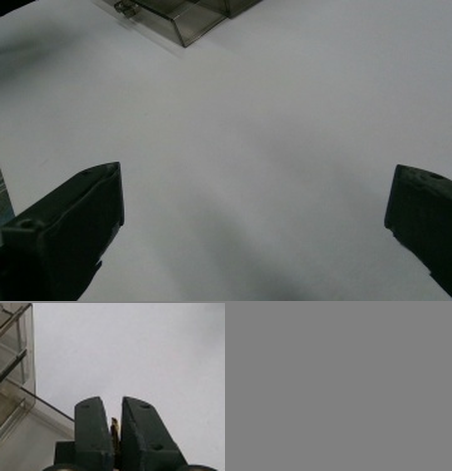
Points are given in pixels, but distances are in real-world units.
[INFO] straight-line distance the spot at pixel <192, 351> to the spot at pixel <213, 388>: 4.1 centimetres
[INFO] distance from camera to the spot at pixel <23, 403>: 22.7 centimetres
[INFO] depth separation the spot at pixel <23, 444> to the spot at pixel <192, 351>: 7.9 centimetres
